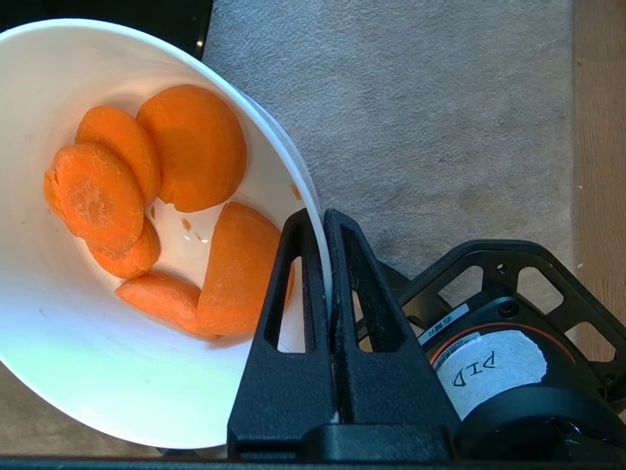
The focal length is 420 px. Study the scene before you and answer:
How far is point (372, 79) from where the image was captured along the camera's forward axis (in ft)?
2.325

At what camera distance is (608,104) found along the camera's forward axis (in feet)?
2.425

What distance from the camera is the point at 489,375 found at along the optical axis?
22.4 cm

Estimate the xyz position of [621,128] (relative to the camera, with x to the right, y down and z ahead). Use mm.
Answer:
(535, -186, 753)

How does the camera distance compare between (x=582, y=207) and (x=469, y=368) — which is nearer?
(x=469, y=368)

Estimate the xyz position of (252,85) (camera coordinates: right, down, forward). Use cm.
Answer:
(-10.5, -25.7, 71.4)

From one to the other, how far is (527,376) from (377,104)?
593 mm

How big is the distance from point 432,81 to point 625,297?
0.603 metres

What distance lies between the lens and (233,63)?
2.292ft

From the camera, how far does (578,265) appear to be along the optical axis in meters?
0.850

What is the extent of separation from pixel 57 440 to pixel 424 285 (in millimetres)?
1152

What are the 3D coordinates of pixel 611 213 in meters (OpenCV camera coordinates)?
(0.558, -0.040, 0.810)

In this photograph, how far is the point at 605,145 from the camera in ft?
2.506

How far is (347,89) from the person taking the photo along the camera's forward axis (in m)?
0.716

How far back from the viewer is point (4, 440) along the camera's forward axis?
102.4 centimetres

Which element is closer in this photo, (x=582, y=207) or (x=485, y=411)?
(x=485, y=411)

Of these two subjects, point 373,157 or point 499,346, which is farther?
point 373,157

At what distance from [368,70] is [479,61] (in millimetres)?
177

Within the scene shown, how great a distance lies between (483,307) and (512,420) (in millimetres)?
81

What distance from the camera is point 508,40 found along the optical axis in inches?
26.66

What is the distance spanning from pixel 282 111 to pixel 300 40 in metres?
0.118
